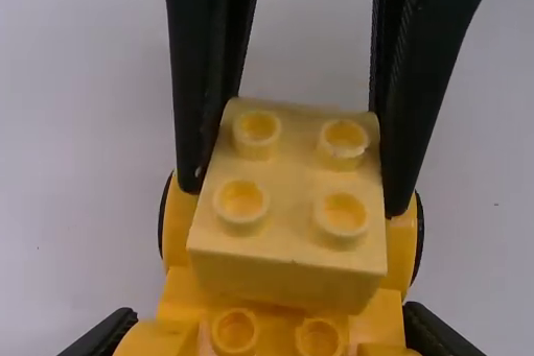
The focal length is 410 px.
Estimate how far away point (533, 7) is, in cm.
20.4
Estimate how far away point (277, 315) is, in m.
0.080
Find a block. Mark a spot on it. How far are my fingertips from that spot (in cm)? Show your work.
Where the fingertips would meet: at (267, 328), depth ≈ 9.5 cm
Block: at (287, 233), depth ≈ 6.6 cm
Forward = object depth - fingertip depth = 6.6 - 9.5 = -2.9 cm
Right of the fingertips ≈ 0.3 cm
Down from the fingertips ≈ -2.6 cm
Total distance = sqrt(forward^2 + right^2 + down^2) = sqrt((-2.9)^2 + 0.3^2 + (-2.6)^2) = 3.9 cm
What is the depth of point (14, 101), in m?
0.157
